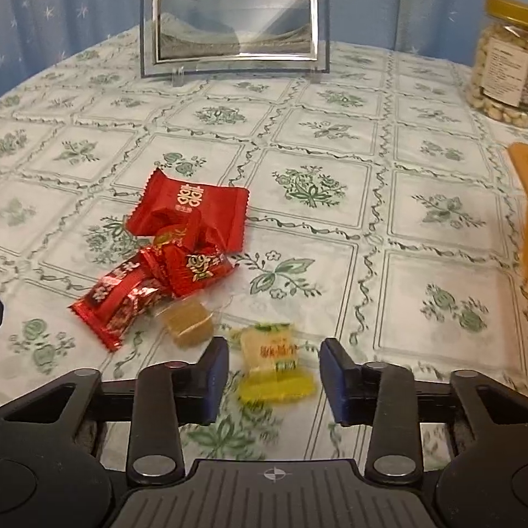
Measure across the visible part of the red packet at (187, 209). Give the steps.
Real size ≈ 6.3 cm
Opposite edges: (141, 201), (244, 220)
Apparent size = √((244 - 141)² + (220 - 201)²) = 105 px
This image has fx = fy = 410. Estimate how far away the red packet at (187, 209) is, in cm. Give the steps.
Depth = focal length · real size / apparent size = 410 · 6.3 / 105 = 24.6 cm
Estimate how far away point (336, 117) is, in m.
0.371
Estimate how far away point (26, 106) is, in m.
0.406
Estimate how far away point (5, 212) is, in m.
0.265
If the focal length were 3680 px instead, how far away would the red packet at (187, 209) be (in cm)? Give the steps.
Depth = focal length · real size / apparent size = 3680 · 6.3 / 105 = 220.8 cm
